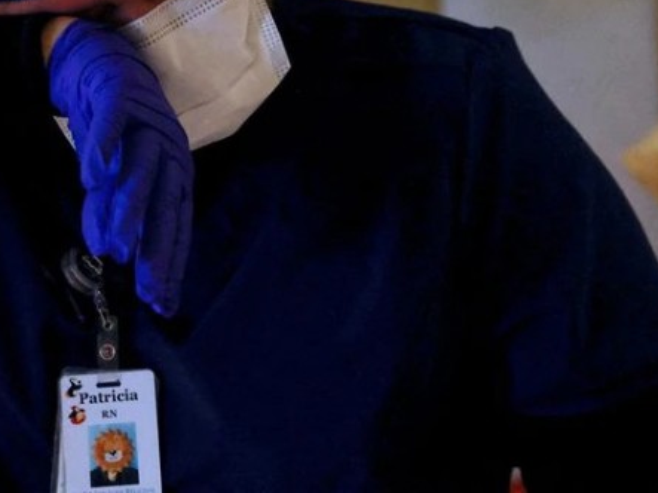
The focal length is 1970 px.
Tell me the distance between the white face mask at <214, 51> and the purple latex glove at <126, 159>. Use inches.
6.0 in

